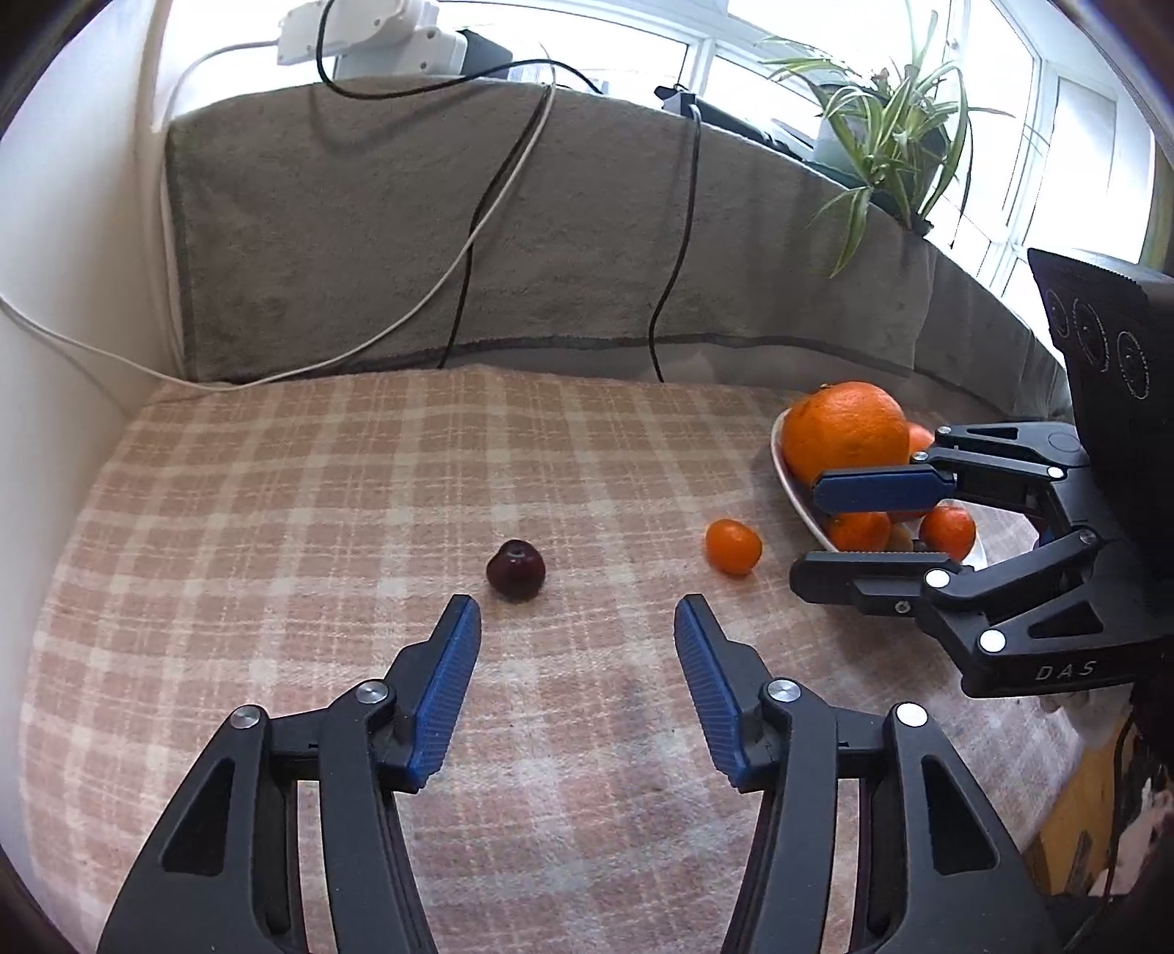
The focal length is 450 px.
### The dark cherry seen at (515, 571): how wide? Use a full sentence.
The real-world width of the dark cherry seen at (515, 571) is close to 2.2 cm.

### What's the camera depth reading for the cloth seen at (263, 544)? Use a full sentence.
The range from the camera to the cloth seen at (263, 544) is 16.5 cm.

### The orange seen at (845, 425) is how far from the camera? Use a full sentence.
Looking through the camera, the orange seen at (845, 425) is about 18.8 cm away.

